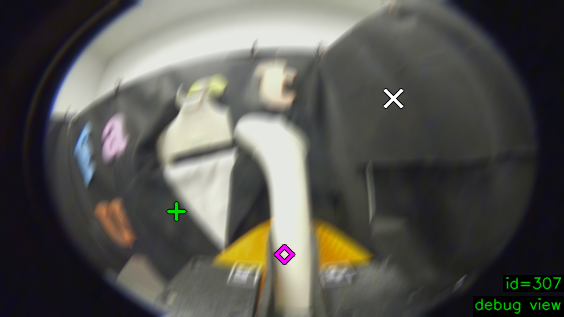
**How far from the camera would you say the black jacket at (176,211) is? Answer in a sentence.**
From the lens, the black jacket at (176,211) is about 18.5cm away.

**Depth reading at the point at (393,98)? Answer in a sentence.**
The point at (393,98) lies at roughly 46.3cm from the camera.

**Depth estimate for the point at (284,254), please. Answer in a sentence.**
As far as I can tell, the point at (284,254) is 9.3cm from the camera.

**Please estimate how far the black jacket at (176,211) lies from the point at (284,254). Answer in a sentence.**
The actual distance between the black jacket at (176,211) and the point at (284,254) is close to 17.6cm.

